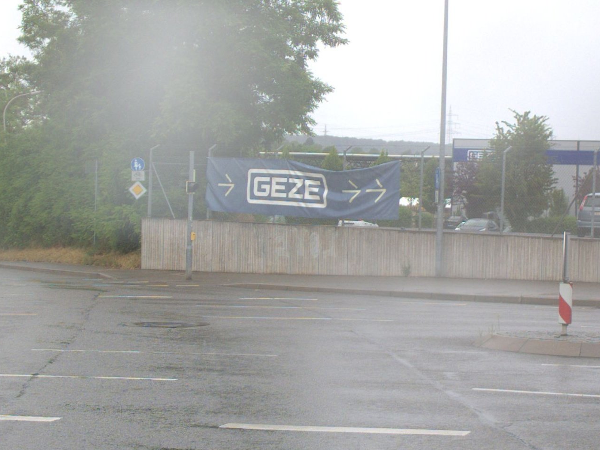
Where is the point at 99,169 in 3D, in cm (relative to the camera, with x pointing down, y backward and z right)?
(-207, -6079, -752)

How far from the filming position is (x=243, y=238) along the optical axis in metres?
44.7

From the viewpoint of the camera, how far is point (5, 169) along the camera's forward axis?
76.5 meters

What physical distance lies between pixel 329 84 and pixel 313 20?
8.88 feet

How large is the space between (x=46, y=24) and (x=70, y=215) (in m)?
9.78

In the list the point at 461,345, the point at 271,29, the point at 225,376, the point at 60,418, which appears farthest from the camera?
the point at 271,29

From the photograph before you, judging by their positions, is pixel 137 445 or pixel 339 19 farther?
pixel 339 19

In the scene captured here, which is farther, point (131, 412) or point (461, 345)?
point (461, 345)

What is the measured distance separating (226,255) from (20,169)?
30630 millimetres

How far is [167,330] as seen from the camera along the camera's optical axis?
2213 centimetres

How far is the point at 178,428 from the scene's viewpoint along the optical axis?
11752 mm

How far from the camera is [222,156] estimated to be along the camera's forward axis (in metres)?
45.3

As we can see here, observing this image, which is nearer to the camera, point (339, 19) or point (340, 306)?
point (340, 306)

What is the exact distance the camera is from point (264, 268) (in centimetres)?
4406

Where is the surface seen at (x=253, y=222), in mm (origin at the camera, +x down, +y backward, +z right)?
(-56, -44337, -1269)

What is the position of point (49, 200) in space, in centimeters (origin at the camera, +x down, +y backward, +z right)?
(-104, -6779, -1051)

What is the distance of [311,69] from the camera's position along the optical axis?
172 ft

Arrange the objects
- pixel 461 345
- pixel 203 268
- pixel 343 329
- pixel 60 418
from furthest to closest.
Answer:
1. pixel 203 268
2. pixel 343 329
3. pixel 461 345
4. pixel 60 418

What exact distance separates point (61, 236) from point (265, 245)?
2461cm

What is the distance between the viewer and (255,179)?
44.5 metres

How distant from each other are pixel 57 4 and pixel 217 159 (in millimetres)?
12107

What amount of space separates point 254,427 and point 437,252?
28.4 meters

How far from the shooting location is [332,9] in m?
50.4
